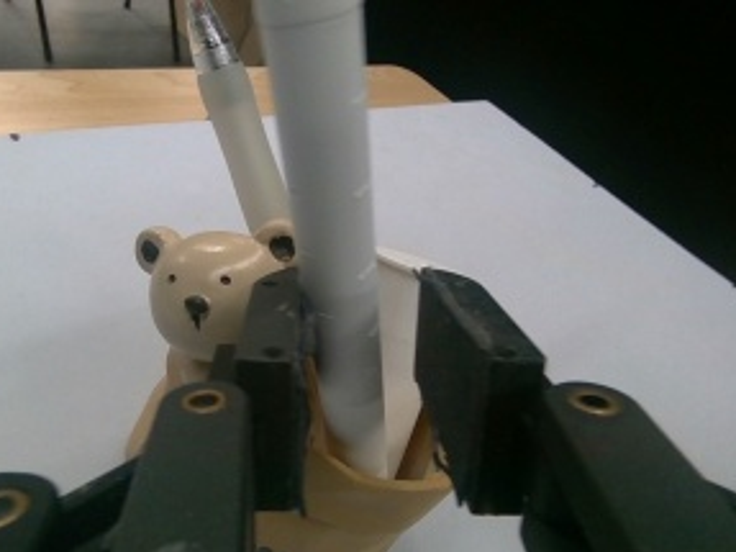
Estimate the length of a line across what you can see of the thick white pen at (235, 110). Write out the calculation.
True size ≈ 1.0 cm
Opposite edges: (211, 119), (255, 104)
Apparent size = √((255 - 211)² + (119 - 104)²) = 46 px
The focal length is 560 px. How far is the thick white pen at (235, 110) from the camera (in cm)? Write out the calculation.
Depth = focal length · true size / apparent size = 560 · 1.0 / 46 = 12.2 cm
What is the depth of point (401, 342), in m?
0.124
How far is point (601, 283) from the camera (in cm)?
34.2
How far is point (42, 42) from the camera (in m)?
1.693
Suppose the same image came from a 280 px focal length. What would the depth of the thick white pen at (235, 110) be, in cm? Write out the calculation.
Depth = focal length · true size / apparent size = 280 · 1.0 / 46 = 6.1 cm
